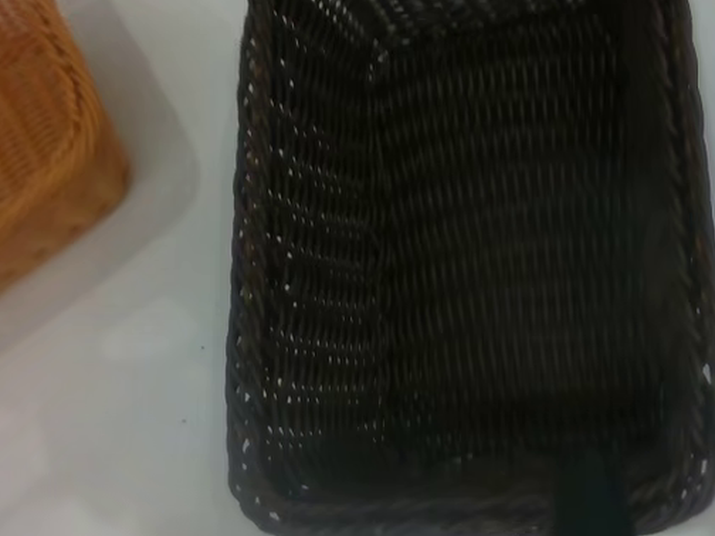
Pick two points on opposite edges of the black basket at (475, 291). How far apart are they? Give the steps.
Real span ≈ 19.0 cm
Edge pixels: (234, 236), (712, 236)
Span in the image = 712 − 234 = 478 px
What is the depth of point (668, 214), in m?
0.320
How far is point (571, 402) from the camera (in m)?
0.387
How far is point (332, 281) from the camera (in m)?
0.397
